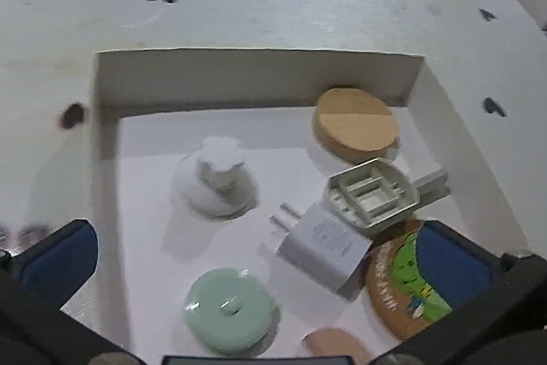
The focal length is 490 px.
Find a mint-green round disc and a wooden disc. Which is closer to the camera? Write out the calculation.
Mint-green round disc: at (230, 310), depth ≈ 25.0 cm
Wooden disc: at (356, 126), depth ≈ 36.3 cm
Comparison: 25.0 < 36.3
Closer: mint-green round disc
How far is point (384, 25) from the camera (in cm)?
50.0
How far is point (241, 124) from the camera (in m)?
0.363
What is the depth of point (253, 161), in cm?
34.2
